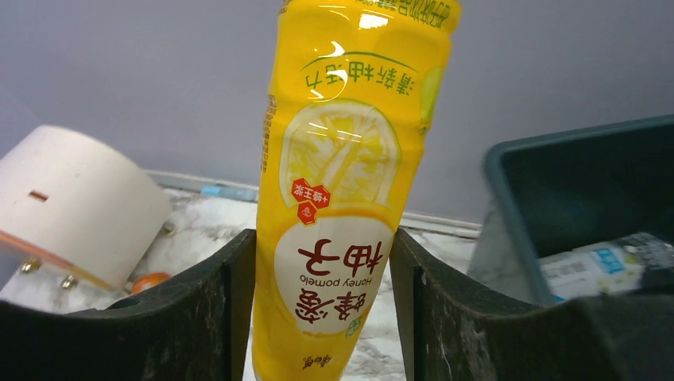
I'd like the distance from the camera to the surface at (351, 251). (Unit: centimetres) No need to be exact. Tell me briefly.
=> The surface at (351, 251) is at a depth of 12 centimetres.
Is the surface at (65, 98) less than 30 centimetres away from where the picture was taken? True or false?
=> False.
Work out whether the surface at (637, 121) or the surface at (327, 310) is the more distant one. Use a full sentence.
=> In this photo, of the surface at (637, 121) and the surface at (327, 310), the more distant one is the surface at (637, 121).
what is distance of the surface at (236, 332) to the camera
(Unit: centimetres) No need to be exact. Use a full sentence.
=> The distance from the camera to the surface at (236, 332) is 11 centimetres.
does the surface at (653, 136) sit further than 20 centimetres away from the lens
True or false?
=> True.
I need the actual distance from the surface at (558, 148) to the surface at (65, 98), not the on-screen one. (Unit: centimetres) No need to be exact. Use a full sentence.
=> A straight line from the surface at (558, 148) to the surface at (65, 98) would be 77 centimetres long.
How far away from the viewer does the surface at (558, 148) sit (centimetres)? No need to be exact. Use a full sentence.
=> Seen from the camera, the surface at (558, 148) lies at a depth of 29 centimetres.
